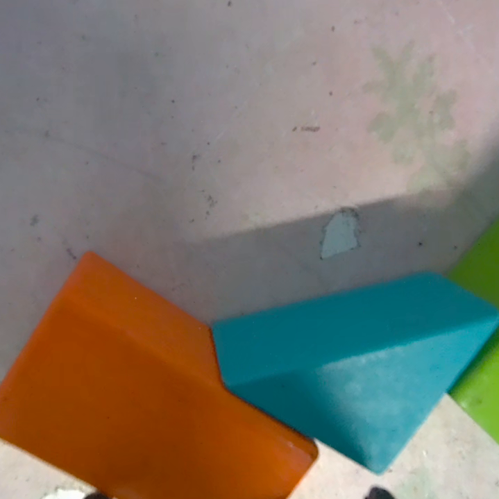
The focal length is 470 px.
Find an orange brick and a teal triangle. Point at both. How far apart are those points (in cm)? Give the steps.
Orange brick: pixel (140, 399), depth ~ 8.2 cm
Teal triangle: pixel (348, 363), depth ~ 8.9 cm
Offset across the image ~ 3.8 cm
Depth offset = 8.9 - 8.2 = 0.7 cm
Straight-line distance = sqrt(offset across the image**2 + depth offset**2) = sqrt(3.8**2 + 0.7**2) = 3.9 cm
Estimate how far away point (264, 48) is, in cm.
9.9
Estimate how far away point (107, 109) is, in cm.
9.8
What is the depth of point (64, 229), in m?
0.10
